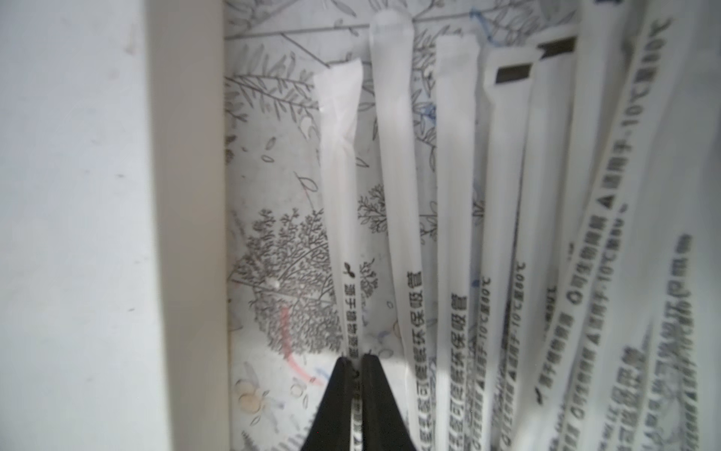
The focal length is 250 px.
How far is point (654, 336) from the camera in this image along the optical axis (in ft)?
0.273

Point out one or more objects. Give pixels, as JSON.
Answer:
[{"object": "straw", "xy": [339, 176]}]

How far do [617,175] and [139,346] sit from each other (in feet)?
0.576

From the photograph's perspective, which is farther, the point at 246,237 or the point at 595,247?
the point at 246,237

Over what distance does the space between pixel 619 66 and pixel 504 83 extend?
1.19 inches

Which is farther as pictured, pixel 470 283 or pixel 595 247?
pixel 470 283

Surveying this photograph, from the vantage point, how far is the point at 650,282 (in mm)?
80

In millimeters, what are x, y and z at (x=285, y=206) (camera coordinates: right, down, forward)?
(-28, -7, 99)

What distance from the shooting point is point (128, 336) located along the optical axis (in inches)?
3.94

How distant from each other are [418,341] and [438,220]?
4.6cm

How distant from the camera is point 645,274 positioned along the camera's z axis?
80 mm

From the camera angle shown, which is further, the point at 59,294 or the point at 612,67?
the point at 59,294

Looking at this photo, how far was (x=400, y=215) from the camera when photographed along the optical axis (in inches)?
3.71

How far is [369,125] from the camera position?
0.091 meters

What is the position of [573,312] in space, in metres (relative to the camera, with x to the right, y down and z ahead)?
(0.071, 0.027, 0.083)

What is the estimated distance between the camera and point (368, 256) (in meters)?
0.101

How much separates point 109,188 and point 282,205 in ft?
0.190

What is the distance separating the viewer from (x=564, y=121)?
80mm
